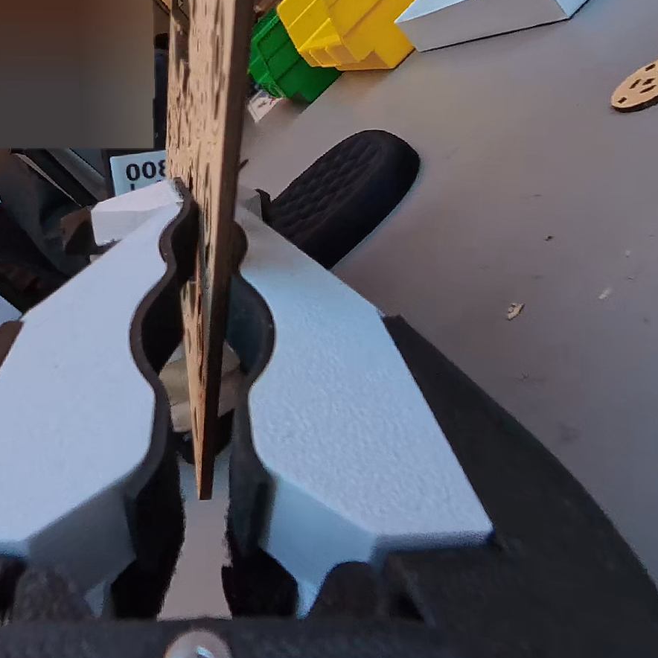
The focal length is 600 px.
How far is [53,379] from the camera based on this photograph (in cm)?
7.9

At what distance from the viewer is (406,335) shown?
0.316ft

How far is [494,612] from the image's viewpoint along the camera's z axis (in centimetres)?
6.6

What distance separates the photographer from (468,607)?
0.066 meters

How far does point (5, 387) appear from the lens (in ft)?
0.252

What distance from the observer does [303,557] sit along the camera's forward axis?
0.075 m

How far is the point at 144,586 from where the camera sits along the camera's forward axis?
227 millimetres
